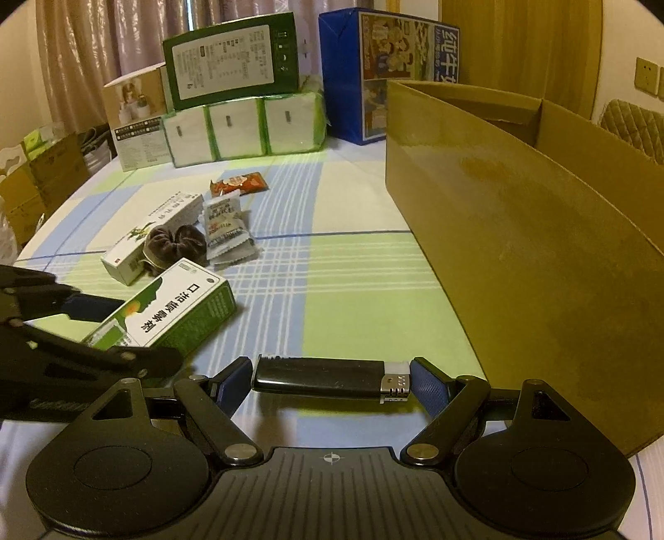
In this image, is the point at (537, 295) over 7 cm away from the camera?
yes
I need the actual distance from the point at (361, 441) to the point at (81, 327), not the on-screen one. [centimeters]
~25.0 cm
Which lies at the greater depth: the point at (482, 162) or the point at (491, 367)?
the point at (491, 367)
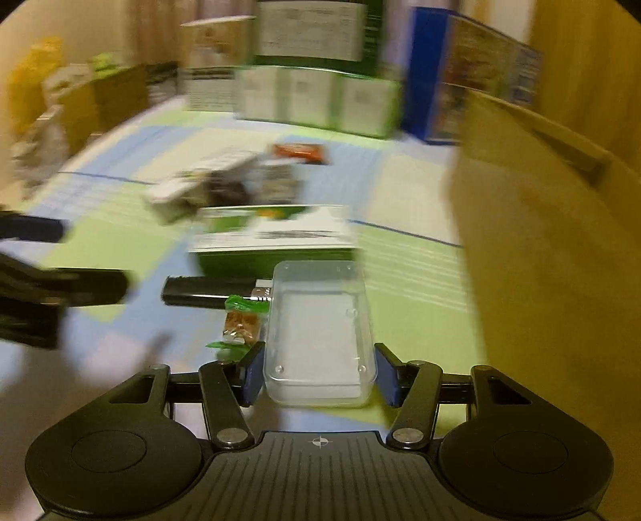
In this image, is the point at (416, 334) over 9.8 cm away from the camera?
yes
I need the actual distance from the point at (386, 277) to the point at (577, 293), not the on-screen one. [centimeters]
~14.5 cm
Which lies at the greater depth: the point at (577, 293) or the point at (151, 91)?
the point at (151, 91)
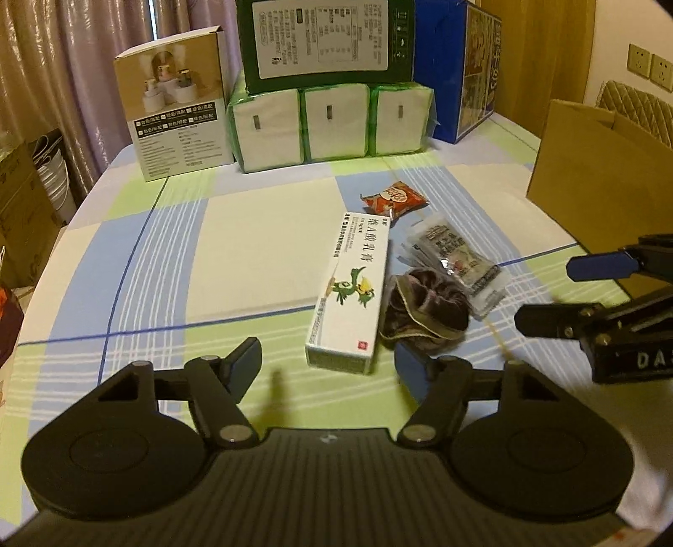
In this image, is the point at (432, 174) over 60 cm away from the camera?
no
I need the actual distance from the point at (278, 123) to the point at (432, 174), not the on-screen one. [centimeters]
~19.1 cm
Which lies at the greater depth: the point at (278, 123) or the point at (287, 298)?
the point at (278, 123)
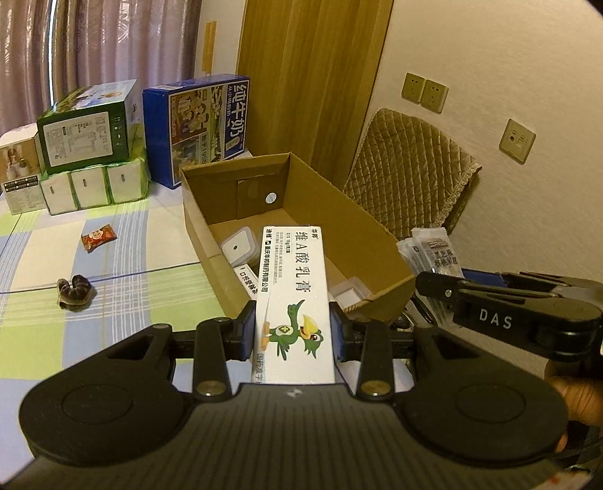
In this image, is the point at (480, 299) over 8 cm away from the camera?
yes
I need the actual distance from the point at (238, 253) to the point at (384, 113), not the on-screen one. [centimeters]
~69.6 cm
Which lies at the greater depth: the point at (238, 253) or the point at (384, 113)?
the point at (384, 113)
